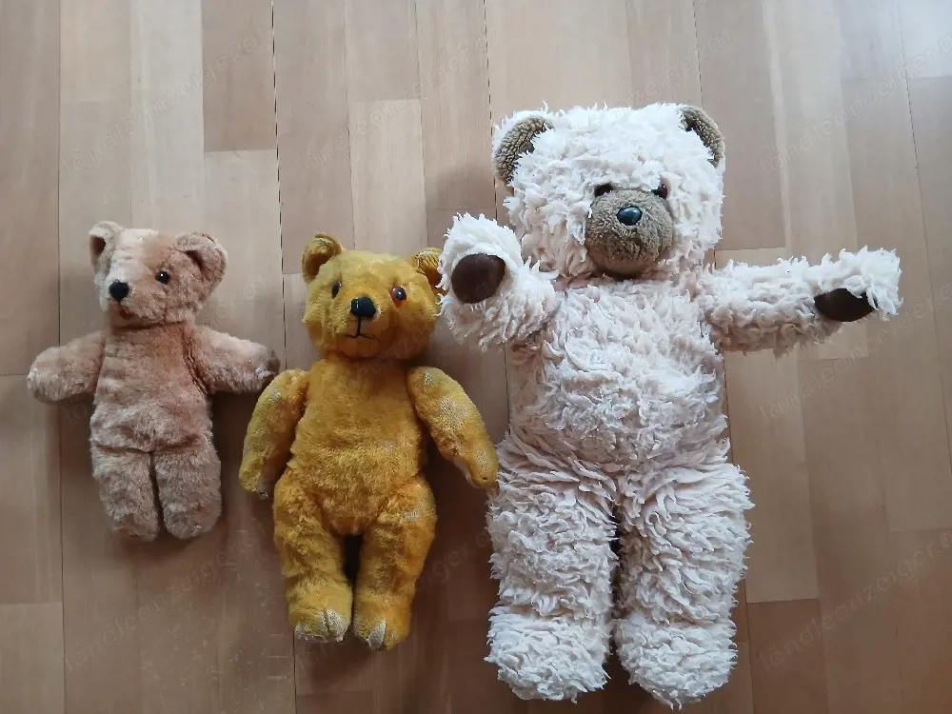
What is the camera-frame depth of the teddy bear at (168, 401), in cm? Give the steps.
Edges: (223, 248), (110, 524)
Real span parallel to the image plane ≈ 25.1 cm
Apparent span = √((223 - 110)² + (524 - 248)²) = 298 px
Focal length ≈ 720 px
Distance from the camera = focal length × real span / apparent span = 720 × 25.1 / 298 = 60.6 cm
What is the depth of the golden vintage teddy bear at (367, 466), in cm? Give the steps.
Edges: (437, 249), (369, 647)
Real span parallel to the image plane ≈ 33.3 cm
Apparent span = √((437 - 369)² + (647 - 249)²) = 404 px
Distance from the camera = focal length × real span / apparent span = 720 × 33.3 / 404 = 59.3 cm
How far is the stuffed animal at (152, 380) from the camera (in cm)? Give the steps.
Edges: (214, 238), (104, 509)
Real span parallel to the image plane ≈ 24.7 cm
Apparent span = √((214 - 104)² + (509 - 238)²) = 292 px
Distance from the camera = focal length × real span / apparent span = 720 × 24.7 / 292 = 60.9 cm
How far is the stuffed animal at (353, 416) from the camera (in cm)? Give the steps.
Edges: (428, 249), (373, 649)
Real span parallel to the image plane ≈ 33.3 cm
Apparent span = √((428 - 373)² + (649 - 249)²) = 404 px
Distance from the camera = focal length × real span / apparent span = 720 × 33.3 / 404 = 59.3 cm
